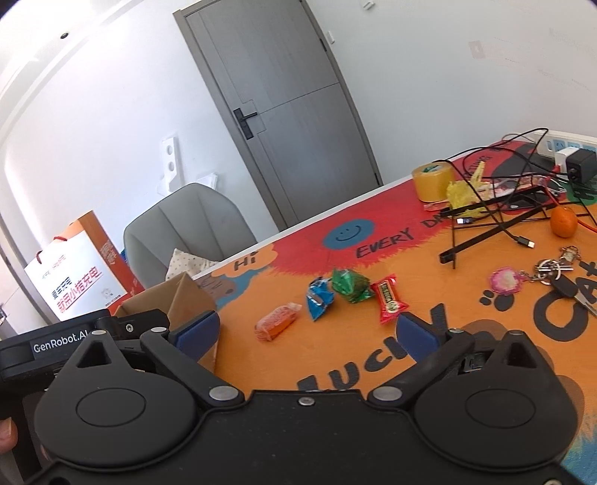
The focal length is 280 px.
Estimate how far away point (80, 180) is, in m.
1.619
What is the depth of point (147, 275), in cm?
84.9
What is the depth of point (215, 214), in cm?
99.9
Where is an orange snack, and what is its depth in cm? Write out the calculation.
Location: (278, 321)
Opposite edges: (257, 337), (296, 303)
Span in pixels = √((296 - 257)² + (337 - 303)²) = 52 px
Actual span ≈ 6.7 cm
Depth = focal length × actual span / span in pixels = 280 × 6.7 / 52 = 36.1 cm
